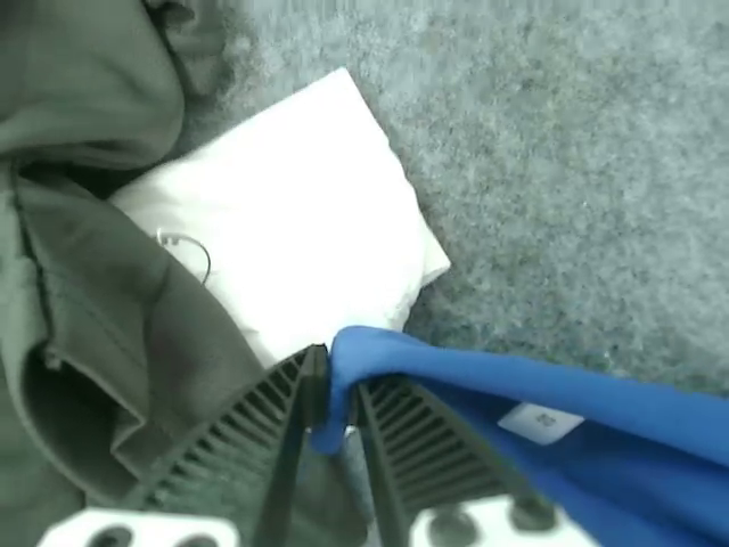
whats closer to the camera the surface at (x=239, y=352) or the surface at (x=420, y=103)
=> The surface at (x=239, y=352).
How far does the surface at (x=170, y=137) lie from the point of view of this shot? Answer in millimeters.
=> 139 mm.
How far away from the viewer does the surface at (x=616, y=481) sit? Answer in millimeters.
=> 132 mm.
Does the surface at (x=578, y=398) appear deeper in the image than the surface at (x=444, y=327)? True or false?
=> False.
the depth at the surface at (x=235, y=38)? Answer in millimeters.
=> 164 mm.
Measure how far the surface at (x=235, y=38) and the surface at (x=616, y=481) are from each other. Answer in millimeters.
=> 169 mm.
